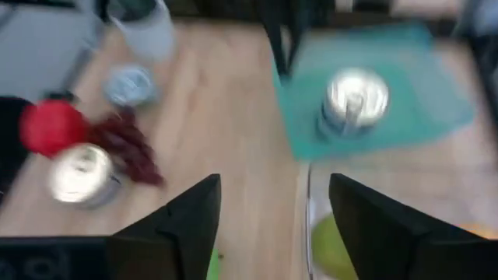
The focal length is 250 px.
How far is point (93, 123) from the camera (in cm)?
41.6
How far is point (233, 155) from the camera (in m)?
0.384
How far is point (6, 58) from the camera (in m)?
0.491
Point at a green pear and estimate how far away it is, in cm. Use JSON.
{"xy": [331, 257], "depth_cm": 27.8}
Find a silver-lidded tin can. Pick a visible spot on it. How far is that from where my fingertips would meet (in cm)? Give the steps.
Where the fingertips would meet: at (274, 183), depth ≈ 10.9 cm
Silver-lidded tin can: at (83, 179), depth ≈ 32.7 cm
Forward = object depth − fingertip depth = 32.7 − 10.9 = 21.8 cm
Right of the fingertips ≈ -23.0 cm
Down from the fingertips ≈ 3.2 cm
Distance = √(forward² + right² + down²) = √(21.8² + (-23.0)² + 3.2²) = 31.9 cm
